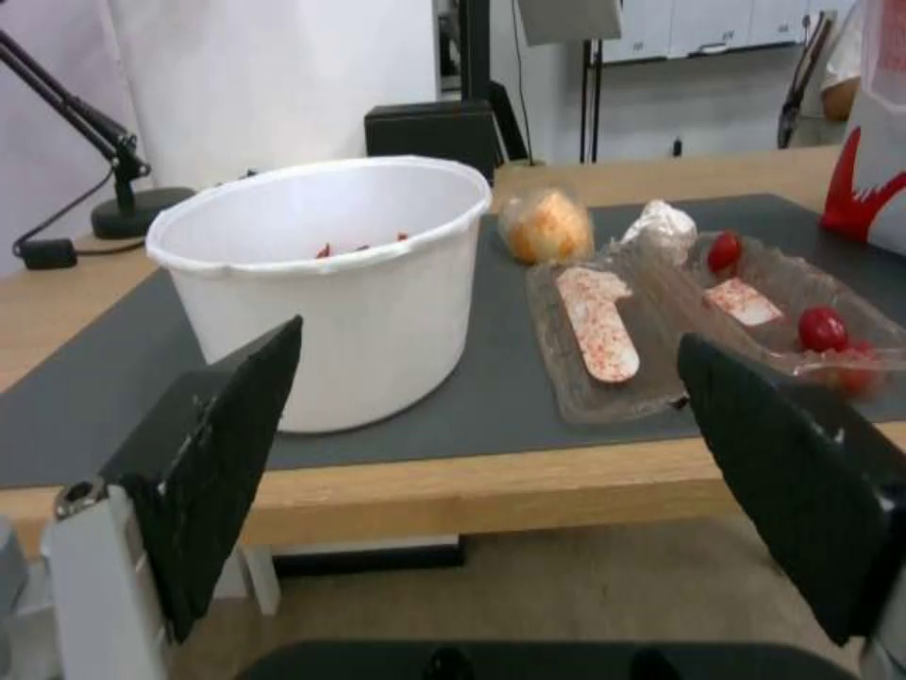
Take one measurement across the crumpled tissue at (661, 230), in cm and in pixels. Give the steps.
Real span: about 6.0 cm
Opposite edges: (636, 219), (692, 245)
Span in the image = sqrt((692 - 636)^2 + (245 - 219)^2) = 62 px
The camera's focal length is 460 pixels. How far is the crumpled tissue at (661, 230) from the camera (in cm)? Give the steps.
Depth = focal length * real span / span in the image = 460 * 6.0 / 62 = 44.5 cm
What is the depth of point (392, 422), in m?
0.299
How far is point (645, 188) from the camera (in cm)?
68.6
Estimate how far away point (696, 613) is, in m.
1.048
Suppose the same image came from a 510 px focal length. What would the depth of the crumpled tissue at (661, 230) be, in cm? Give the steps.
Depth = focal length * real span / span in the image = 510 * 6.0 / 62 = 49.4 cm
